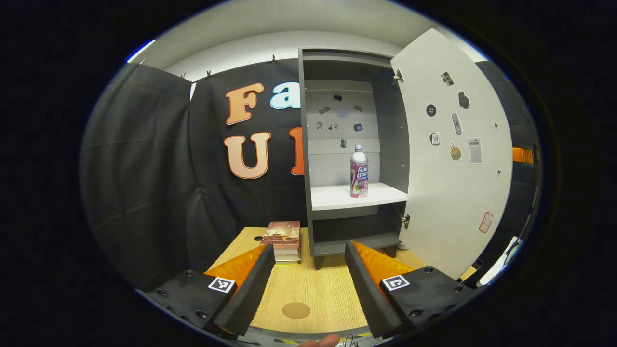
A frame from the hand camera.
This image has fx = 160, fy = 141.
The surface at (434, 194) lies at roughly 0.352 m from the camera.
The Euclidean distance from the surface at (268, 182) to the surface at (417, 250) measures 0.915 m.
Looking at the surface at (283, 72) and the surface at (417, 250), what sits nearer the lens is the surface at (417, 250).
Of the surface at (224, 141) and the surface at (412, 202), the one with the larger depth is the surface at (224, 141).
The range from the camera to the surface at (268, 182) is 0.985 m.
The surface at (247, 233) sits 0.940 m from the camera.
Going straight from the surface at (283, 72) to the surface at (224, 141) covers 0.715 m.
